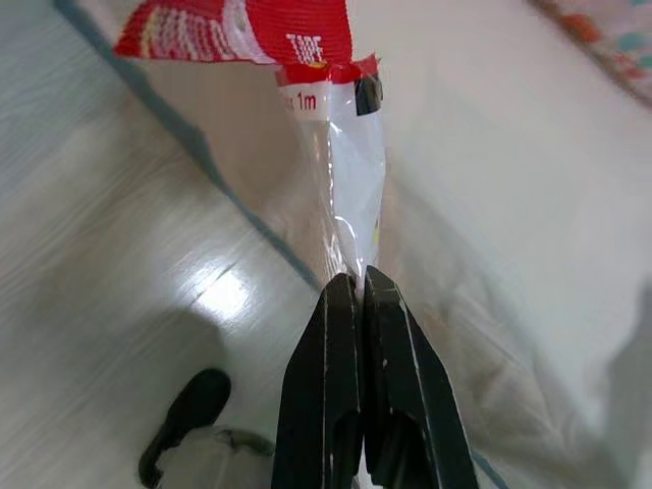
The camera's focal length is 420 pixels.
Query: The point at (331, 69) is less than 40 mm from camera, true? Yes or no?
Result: no
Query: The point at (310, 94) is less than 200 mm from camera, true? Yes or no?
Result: yes
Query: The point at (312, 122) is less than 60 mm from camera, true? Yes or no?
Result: no
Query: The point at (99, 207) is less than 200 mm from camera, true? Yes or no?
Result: no
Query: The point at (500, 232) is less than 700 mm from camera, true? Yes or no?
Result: yes
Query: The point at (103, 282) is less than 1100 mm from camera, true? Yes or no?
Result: yes
